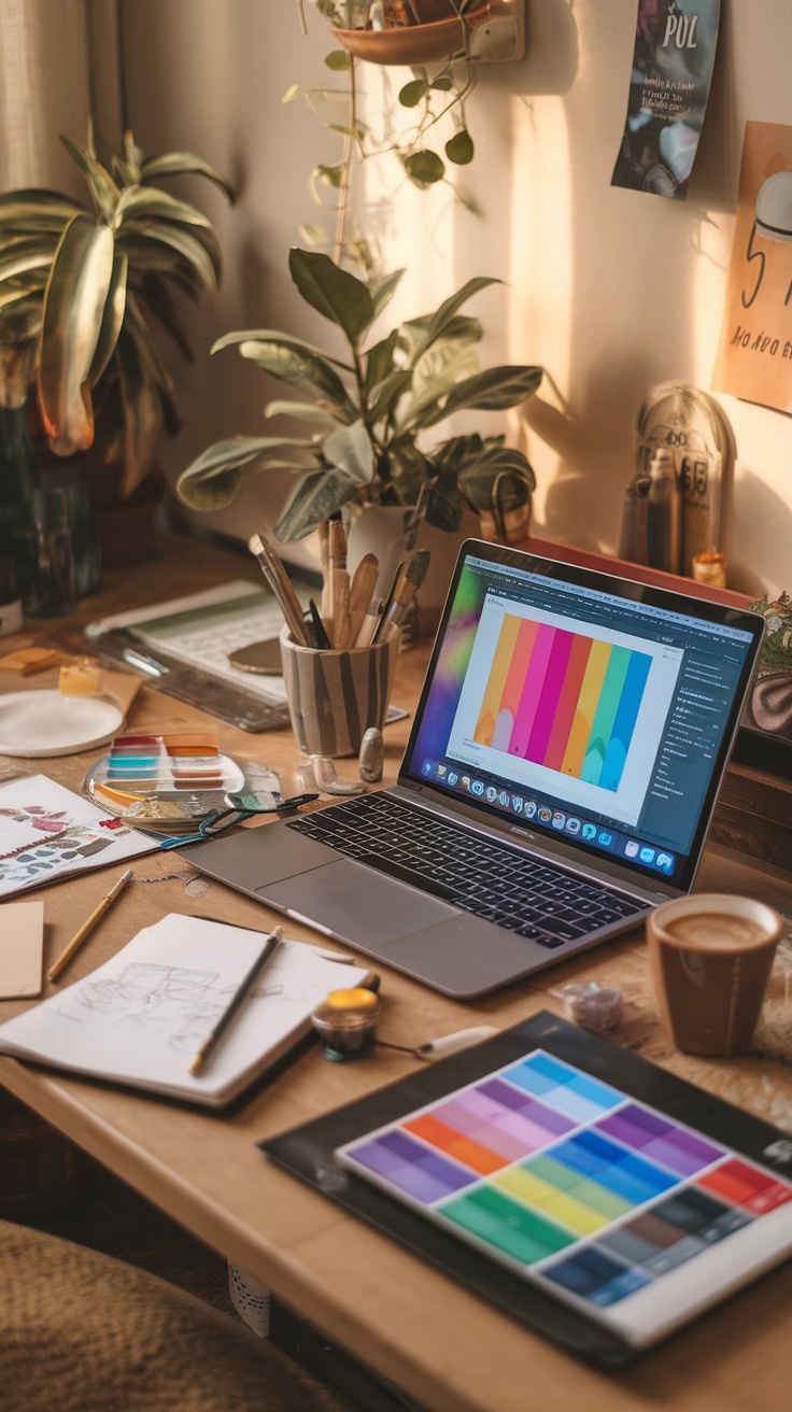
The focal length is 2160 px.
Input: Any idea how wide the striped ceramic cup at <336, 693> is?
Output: 0.10 m
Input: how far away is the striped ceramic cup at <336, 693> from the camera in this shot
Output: 1.64 m
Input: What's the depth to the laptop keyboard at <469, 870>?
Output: 1.47 m
